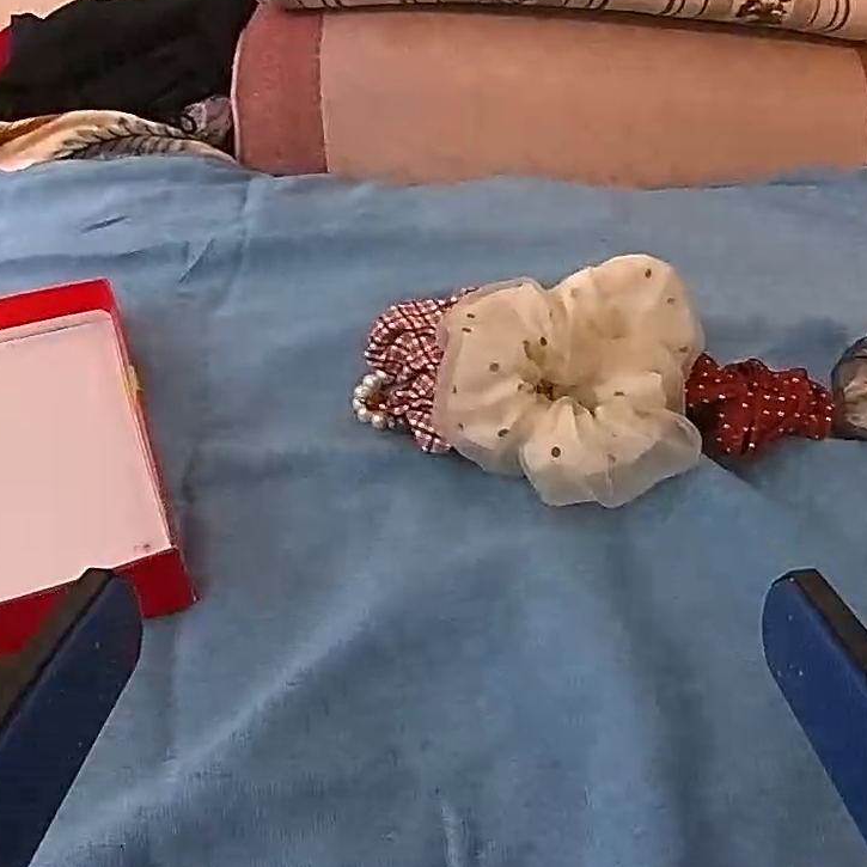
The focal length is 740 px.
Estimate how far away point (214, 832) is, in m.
0.183
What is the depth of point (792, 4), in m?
0.662
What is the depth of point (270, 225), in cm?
58.8
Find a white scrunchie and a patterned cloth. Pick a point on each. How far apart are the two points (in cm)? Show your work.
White scrunchie: pixel (563, 384), depth ≈ 33.4 cm
Patterned cloth: pixel (743, 405), depth ≈ 34.3 cm
Gap across the image ≈ 9.3 cm
Depth gap = 34.3 - 33.4 = 0.9 cm
Straight-line distance = √(gap across the image² + depth gap²) = √(9.3² + 0.9²) = 9.3 cm
